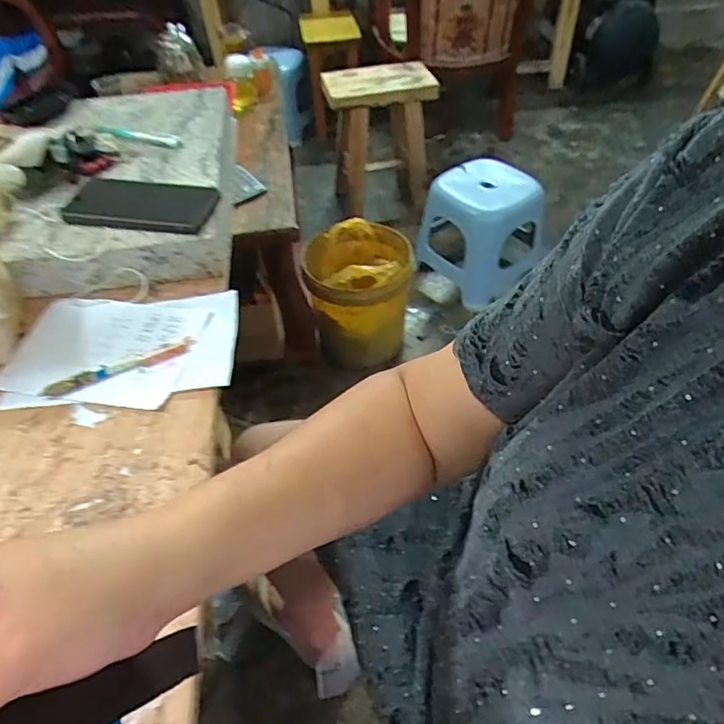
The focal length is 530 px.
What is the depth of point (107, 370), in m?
0.493
